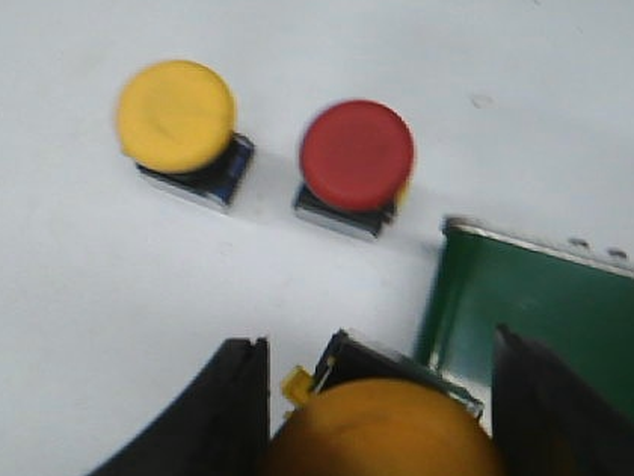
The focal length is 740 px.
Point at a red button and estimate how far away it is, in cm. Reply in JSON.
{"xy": [358, 147], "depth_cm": 23.9}
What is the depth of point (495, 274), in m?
0.240
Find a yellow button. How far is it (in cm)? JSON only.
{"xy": [177, 109], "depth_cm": 23.7}
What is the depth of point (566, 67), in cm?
33.3
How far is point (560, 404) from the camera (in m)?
0.100
